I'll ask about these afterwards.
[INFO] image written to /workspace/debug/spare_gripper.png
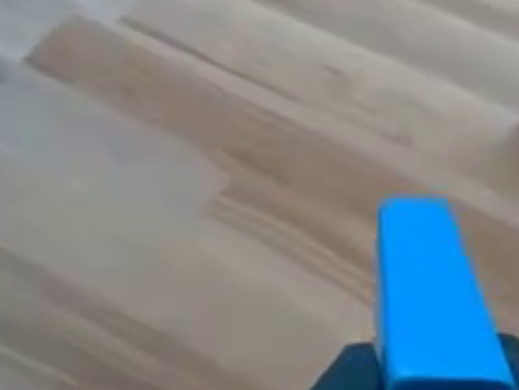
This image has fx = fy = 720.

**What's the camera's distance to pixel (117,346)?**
~27.3 centimeters

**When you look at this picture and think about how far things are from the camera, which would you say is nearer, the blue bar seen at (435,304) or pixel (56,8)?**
the blue bar seen at (435,304)

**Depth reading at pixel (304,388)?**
~26.0 centimeters

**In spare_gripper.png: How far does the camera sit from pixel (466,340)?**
~8.8 centimeters

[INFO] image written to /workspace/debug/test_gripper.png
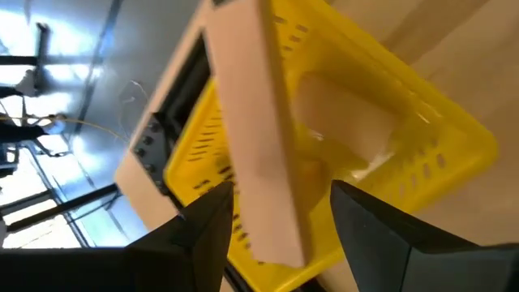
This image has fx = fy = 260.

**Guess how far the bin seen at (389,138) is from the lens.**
~15.2 centimeters

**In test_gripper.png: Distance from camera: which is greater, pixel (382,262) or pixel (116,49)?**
pixel (116,49)

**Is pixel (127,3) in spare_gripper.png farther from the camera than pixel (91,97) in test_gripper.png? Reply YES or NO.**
NO

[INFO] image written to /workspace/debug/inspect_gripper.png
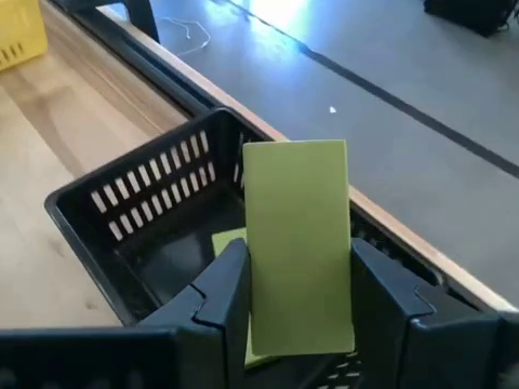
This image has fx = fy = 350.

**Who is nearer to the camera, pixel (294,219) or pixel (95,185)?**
pixel (294,219)

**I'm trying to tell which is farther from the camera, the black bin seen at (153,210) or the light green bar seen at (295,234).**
the black bin

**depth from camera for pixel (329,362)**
~17.6 centimeters

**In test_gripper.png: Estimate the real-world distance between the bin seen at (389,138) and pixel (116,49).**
~193.5 centimeters

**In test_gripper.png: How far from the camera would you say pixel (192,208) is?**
~7.9 centimeters

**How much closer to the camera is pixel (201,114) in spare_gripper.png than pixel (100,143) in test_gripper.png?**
179.3 centimeters

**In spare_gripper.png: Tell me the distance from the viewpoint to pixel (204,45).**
~35.7 centimeters

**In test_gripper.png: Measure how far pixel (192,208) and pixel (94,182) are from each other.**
~274.7 centimeters

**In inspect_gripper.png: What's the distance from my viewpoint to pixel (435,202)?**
~138.3 centimeters

